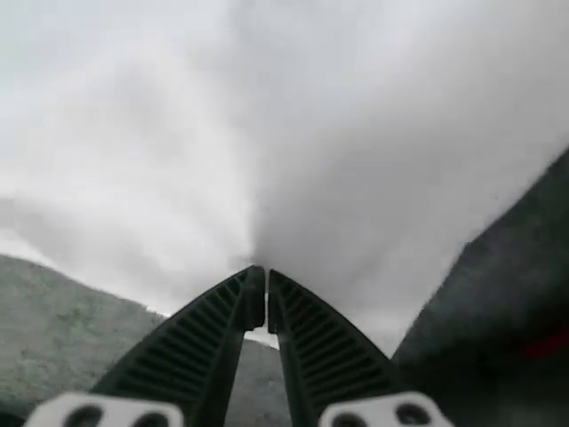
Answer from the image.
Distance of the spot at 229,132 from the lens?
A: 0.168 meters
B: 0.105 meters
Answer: B
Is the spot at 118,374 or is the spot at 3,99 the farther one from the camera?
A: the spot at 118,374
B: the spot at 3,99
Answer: B
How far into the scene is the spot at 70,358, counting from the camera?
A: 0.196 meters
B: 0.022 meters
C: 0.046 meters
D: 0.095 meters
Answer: A
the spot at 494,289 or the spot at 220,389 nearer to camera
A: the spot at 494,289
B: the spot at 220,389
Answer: B
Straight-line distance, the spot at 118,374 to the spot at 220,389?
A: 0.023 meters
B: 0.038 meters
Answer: A
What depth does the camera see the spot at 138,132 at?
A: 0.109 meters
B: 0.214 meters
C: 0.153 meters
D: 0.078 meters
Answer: A
